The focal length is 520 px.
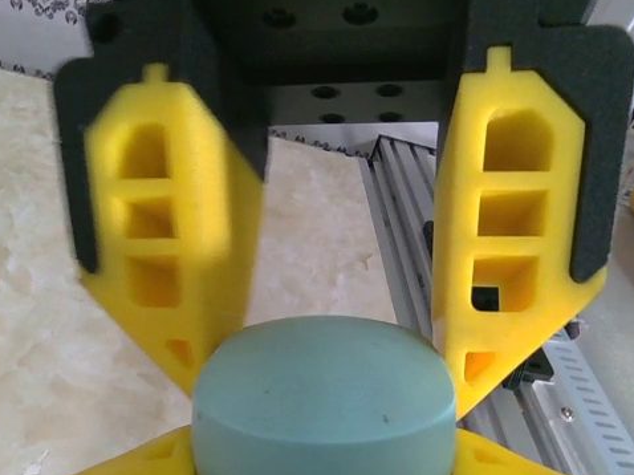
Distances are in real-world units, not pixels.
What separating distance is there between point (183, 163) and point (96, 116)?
18 millimetres

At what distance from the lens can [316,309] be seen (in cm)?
39.2

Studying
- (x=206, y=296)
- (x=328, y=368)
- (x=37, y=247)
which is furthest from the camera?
(x=37, y=247)

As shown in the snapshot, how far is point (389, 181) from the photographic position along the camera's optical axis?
629mm

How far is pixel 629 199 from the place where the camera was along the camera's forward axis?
75.9cm

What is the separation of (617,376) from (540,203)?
0.43m

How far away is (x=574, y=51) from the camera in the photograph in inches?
3.19

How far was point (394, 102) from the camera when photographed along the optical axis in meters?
0.13

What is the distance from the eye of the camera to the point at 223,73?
111 millimetres

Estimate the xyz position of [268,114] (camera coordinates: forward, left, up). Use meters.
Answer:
(0.144, 0.013, 0.033)

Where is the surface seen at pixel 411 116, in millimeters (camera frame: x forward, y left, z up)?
(142, -25, 32)

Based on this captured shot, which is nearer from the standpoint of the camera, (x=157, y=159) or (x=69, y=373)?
(x=157, y=159)

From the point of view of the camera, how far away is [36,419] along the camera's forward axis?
260 millimetres

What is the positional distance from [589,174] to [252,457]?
6.6 centimetres

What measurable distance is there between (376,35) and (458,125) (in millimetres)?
37

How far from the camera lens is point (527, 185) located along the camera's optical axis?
84 millimetres

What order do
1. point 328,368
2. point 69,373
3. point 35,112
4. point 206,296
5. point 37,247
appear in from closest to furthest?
1. point 328,368
2. point 206,296
3. point 69,373
4. point 37,247
5. point 35,112

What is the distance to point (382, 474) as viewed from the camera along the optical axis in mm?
62

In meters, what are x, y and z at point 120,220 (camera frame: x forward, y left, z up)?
(0.096, 0.036, 0.003)

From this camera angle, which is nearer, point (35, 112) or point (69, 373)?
point (69, 373)

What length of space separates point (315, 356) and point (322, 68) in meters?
0.07

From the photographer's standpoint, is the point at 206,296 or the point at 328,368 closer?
the point at 328,368

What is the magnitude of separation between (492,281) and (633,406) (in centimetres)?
40.4
